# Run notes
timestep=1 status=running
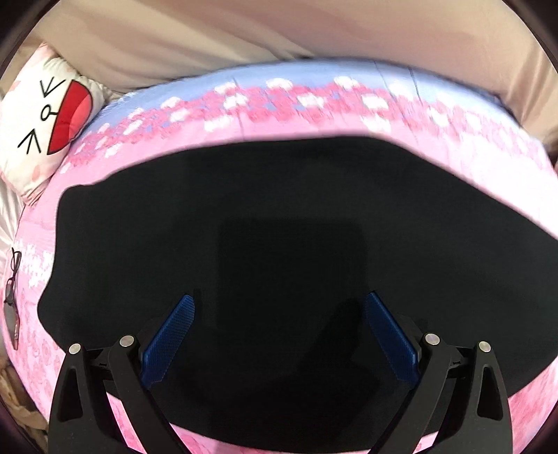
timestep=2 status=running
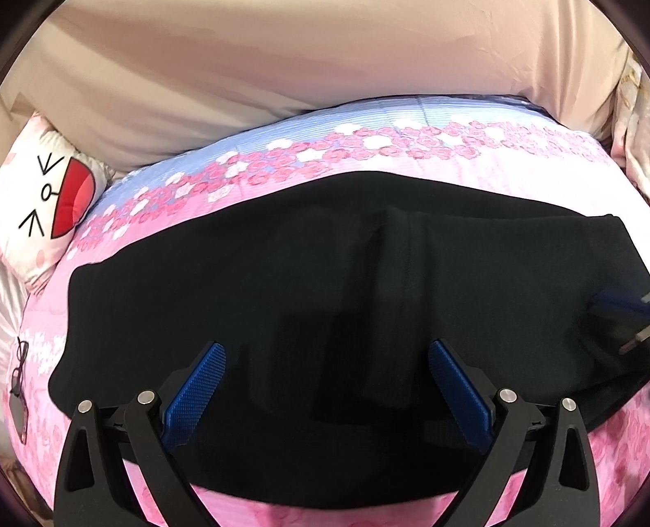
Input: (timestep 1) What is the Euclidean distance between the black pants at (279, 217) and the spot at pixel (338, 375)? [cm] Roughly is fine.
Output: About 10 centimeters.
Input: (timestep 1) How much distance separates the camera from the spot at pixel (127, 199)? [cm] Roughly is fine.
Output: About 15 centimeters.
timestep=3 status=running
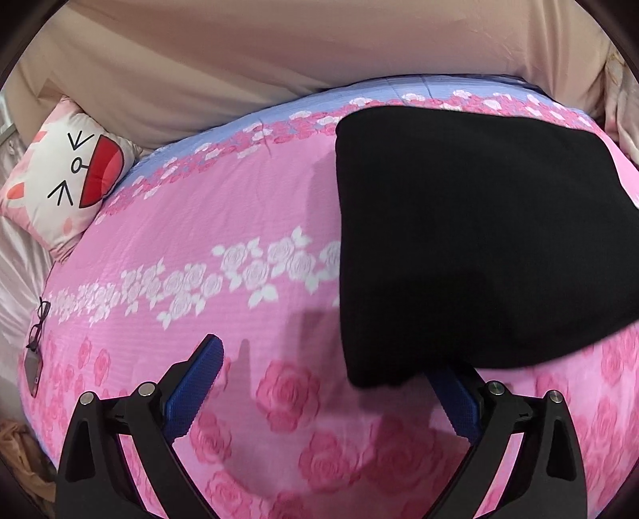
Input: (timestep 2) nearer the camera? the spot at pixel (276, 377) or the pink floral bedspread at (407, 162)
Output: The spot at pixel (276, 377).
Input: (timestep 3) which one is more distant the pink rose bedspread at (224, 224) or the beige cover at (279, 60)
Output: The beige cover.
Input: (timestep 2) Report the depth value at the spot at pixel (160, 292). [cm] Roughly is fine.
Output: About 17 centimeters.
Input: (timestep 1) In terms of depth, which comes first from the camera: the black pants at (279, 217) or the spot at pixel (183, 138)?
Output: The black pants at (279, 217).
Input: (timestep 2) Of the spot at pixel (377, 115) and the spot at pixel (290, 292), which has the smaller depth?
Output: The spot at pixel (290, 292).
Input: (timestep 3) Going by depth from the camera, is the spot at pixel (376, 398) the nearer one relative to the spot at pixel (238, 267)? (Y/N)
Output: Y.
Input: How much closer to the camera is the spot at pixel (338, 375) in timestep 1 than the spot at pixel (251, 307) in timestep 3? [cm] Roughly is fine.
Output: 5 centimeters.
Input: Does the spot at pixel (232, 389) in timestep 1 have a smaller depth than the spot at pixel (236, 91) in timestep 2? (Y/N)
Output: Y.
